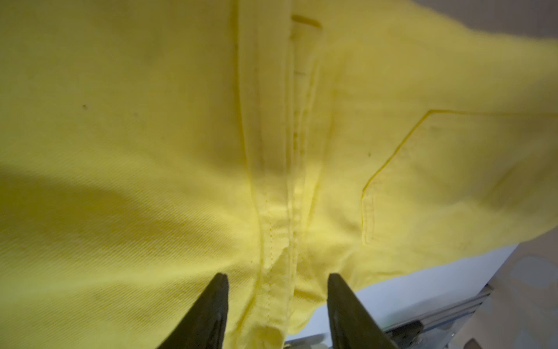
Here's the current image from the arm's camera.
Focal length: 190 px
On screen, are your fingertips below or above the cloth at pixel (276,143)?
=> below
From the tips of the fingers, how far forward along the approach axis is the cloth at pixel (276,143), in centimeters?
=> 4.0
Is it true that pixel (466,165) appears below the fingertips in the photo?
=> no
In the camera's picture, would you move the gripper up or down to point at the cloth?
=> up
